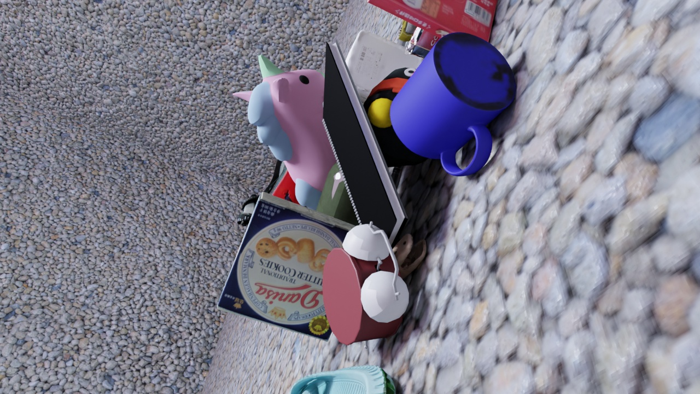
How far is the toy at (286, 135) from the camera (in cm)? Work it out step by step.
Edges: (258, 55), (326, 179)
Real size ~ 19.9 cm
Size in the image = sqrt((326 - 258)**2 + (179 - 55)**2) = 141 px
Focal length ~ 500 px
Distance = focal length * real size / size in the image = 500 * 19.9 / 141 = 70.6 cm
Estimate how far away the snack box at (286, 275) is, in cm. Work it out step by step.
Edges: (305, 207), (271, 324)
Real size ~ 14.8 cm
Size in the image = sqrt((305 - 271)**2 + (324 - 207)**2) = 122 px
Distance = focal length * real size / size in the image = 500 * 14.8 / 122 = 60.7 cm
